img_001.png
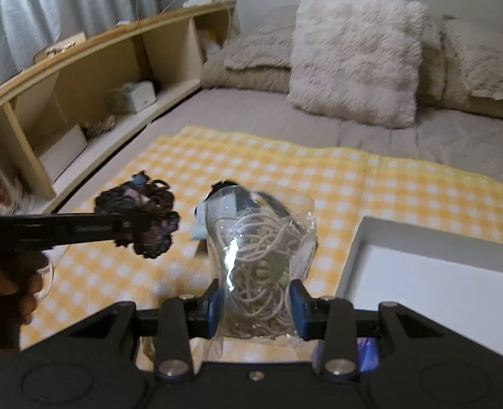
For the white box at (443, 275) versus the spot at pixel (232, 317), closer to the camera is the spot at pixel (232, 317).
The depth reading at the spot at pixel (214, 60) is 91 centimeters.
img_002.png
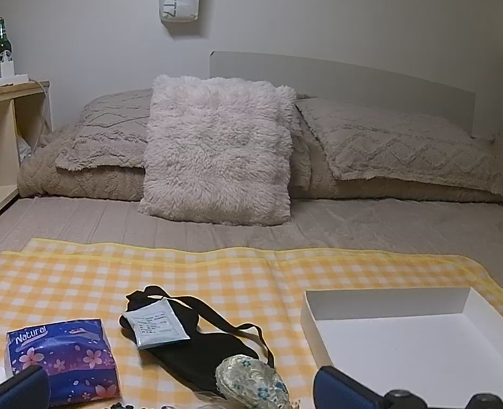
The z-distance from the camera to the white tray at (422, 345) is 54 centimeters.
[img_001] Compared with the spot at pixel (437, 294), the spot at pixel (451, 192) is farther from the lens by 12 centimeters.
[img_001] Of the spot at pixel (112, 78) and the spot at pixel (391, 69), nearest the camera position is the spot at pixel (391, 69).
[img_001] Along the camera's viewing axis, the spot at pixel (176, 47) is 93 centimeters out.
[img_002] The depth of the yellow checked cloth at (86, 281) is 62 centimeters.
